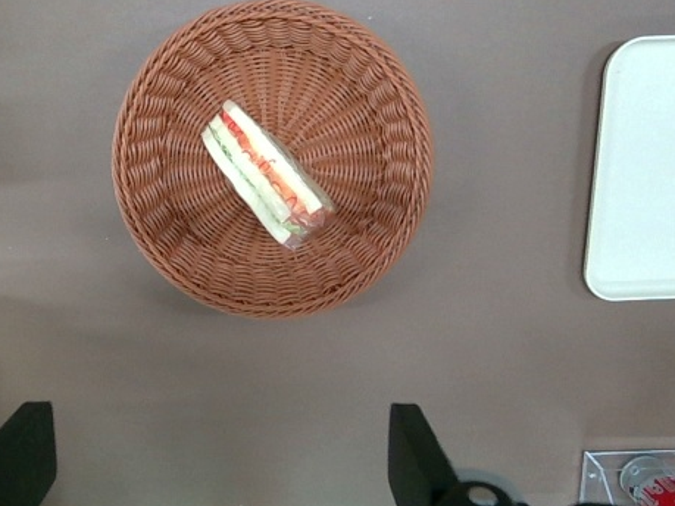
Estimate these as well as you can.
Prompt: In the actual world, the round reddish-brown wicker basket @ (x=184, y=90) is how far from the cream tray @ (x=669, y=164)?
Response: 19.3 in

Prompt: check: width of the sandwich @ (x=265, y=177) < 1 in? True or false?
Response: false

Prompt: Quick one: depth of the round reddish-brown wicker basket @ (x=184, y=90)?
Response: 21.6 in

